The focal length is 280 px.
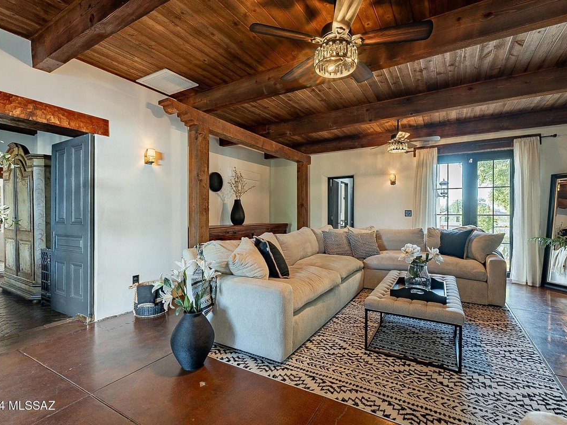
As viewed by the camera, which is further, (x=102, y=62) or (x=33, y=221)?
(x=33, y=221)

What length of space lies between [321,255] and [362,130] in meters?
2.86

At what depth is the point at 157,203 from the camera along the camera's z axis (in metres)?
3.93

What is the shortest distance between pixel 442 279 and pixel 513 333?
2.55 feet

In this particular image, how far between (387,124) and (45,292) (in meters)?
6.19

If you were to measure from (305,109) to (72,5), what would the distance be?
10.2 ft

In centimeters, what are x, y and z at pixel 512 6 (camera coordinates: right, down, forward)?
(168, -152, 202)

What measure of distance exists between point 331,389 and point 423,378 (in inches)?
28.2

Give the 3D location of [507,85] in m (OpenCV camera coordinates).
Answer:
(2.73, -1.55, 3.35)

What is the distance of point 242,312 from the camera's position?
241cm

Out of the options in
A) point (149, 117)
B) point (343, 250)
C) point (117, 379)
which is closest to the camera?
point (117, 379)

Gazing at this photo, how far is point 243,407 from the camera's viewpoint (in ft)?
5.77

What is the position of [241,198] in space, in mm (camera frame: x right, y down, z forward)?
(-999, -323, 6627)

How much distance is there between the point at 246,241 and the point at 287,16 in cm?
207

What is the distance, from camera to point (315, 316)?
2764mm

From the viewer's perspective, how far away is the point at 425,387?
6.36ft

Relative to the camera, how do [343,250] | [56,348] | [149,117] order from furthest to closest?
[343,250] → [149,117] → [56,348]

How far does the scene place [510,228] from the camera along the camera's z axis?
507 centimetres

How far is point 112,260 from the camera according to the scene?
3.40 m

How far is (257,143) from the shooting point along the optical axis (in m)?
4.81

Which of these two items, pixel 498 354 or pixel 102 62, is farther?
pixel 102 62

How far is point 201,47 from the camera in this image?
278 centimetres

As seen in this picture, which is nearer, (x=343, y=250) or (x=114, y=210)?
(x=114, y=210)
